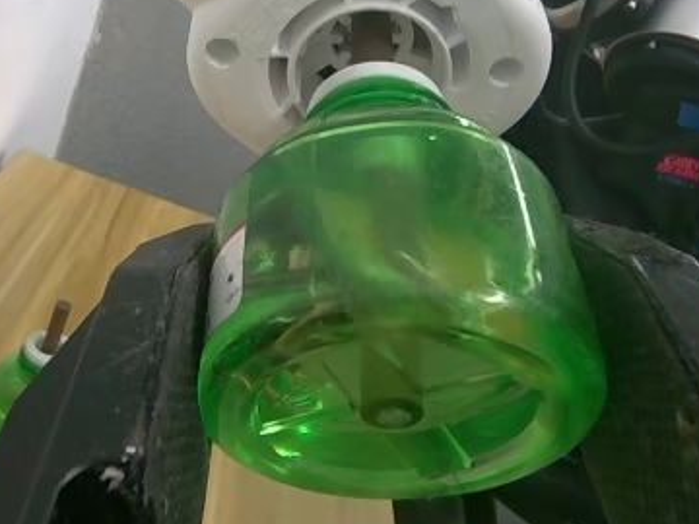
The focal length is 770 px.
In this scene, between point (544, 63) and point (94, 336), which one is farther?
point (544, 63)

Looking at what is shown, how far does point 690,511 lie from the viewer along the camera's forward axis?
0.066m

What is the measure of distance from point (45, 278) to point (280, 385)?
1.320 ft

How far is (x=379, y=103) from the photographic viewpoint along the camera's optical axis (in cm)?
9.0

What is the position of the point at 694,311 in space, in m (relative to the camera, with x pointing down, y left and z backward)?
(0.004, -0.031, -0.071)

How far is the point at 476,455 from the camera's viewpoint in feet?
0.287

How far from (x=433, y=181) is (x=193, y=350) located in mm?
29

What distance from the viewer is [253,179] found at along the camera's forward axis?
0.269 feet

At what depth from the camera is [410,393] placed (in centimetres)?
7.9

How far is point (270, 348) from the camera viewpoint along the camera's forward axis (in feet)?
0.238

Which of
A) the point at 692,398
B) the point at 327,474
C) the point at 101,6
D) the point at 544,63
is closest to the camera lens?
the point at 692,398

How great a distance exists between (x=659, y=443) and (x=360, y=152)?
0.125 ft

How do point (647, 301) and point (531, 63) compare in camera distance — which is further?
point (531, 63)

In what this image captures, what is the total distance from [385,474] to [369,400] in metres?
0.015

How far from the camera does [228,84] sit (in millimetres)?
118

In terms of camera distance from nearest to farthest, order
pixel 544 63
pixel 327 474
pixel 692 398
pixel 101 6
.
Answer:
pixel 692 398 < pixel 327 474 < pixel 544 63 < pixel 101 6

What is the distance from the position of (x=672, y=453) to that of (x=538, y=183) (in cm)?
3.1

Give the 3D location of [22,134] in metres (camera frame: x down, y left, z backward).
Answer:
(-0.107, 0.275, -0.622)

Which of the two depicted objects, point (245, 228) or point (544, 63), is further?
point (544, 63)

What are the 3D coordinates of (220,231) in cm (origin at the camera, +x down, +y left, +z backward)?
(-0.3, 1.4, -8.3)

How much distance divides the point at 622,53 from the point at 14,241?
1.171 ft

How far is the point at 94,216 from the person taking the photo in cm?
51.7

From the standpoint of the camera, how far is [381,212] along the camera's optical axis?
7.3 cm
